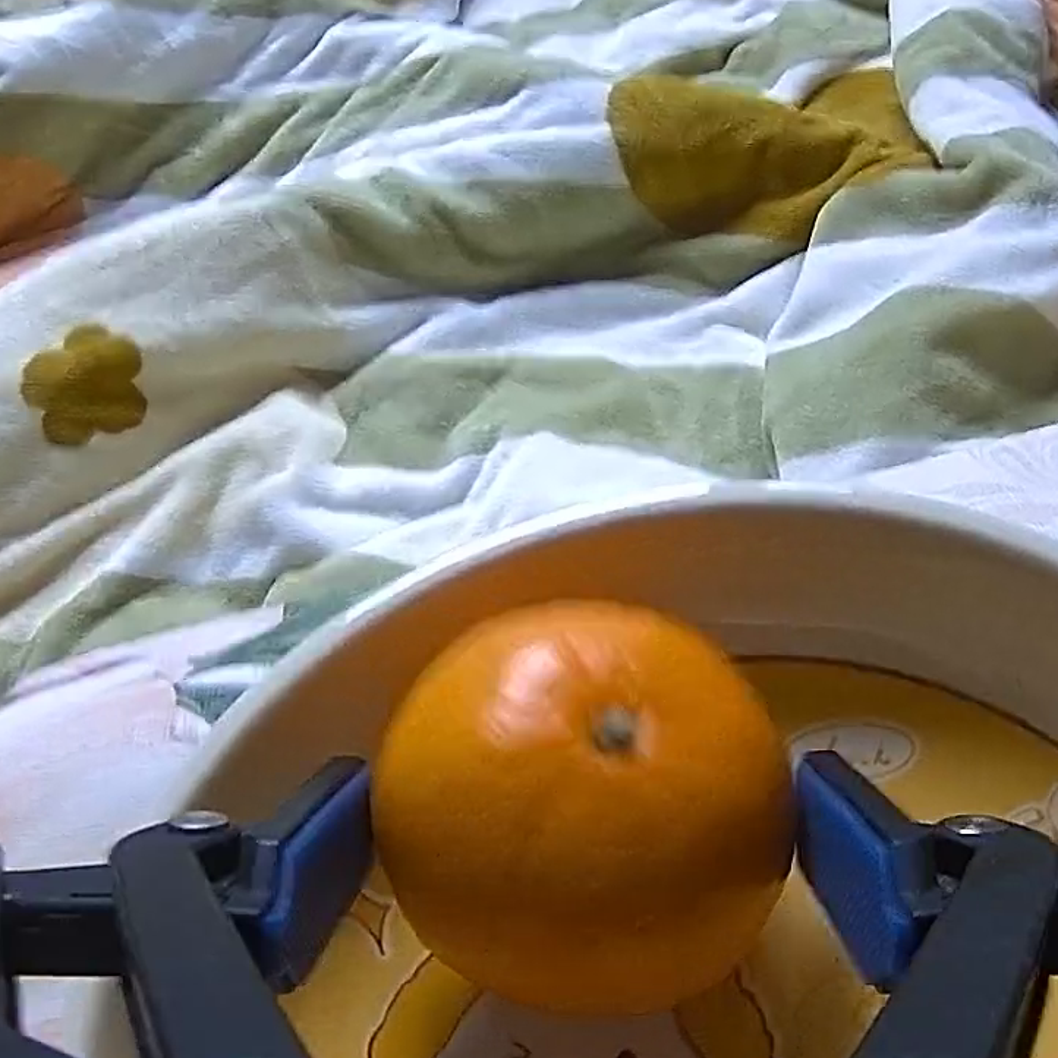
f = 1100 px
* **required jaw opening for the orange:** 52 millimetres.
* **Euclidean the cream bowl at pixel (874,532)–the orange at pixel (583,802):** 74 millimetres.
